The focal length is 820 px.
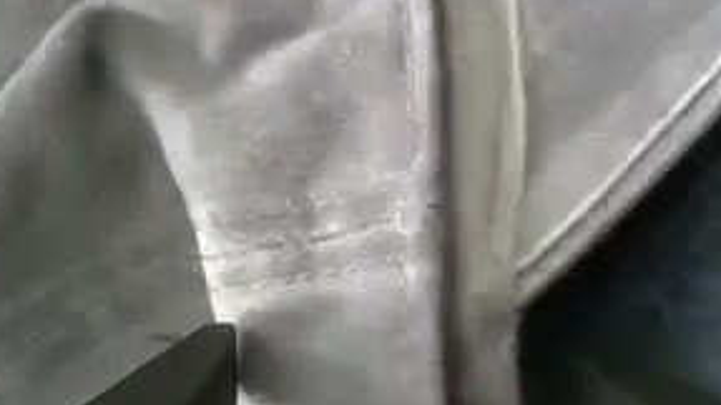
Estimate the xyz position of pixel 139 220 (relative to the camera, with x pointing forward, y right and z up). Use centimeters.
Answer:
(12.3, -3.4, -0.3)

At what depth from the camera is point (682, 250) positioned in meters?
0.105

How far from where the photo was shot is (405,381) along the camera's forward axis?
0.097 meters

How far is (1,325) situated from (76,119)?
0.033 metres

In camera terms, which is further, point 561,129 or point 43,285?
point 43,285

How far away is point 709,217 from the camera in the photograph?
104 millimetres

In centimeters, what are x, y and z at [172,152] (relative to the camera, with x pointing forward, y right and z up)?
(11.7, -2.7, 0.7)

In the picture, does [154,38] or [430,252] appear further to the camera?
[154,38]

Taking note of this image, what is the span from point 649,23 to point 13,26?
9.4 centimetres

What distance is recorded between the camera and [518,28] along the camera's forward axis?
10.2 cm

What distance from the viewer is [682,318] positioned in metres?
0.103

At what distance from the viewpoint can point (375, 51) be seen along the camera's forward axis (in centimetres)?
10.4

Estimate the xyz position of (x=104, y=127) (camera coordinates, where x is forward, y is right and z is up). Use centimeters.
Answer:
(12.1, -3.8, 1.1)

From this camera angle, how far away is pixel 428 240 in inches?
3.83

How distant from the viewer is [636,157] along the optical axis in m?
0.096

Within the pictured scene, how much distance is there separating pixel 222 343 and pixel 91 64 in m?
0.050

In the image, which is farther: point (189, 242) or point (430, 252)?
point (189, 242)

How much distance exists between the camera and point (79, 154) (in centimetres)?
12.0

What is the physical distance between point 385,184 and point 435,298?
0.015 m
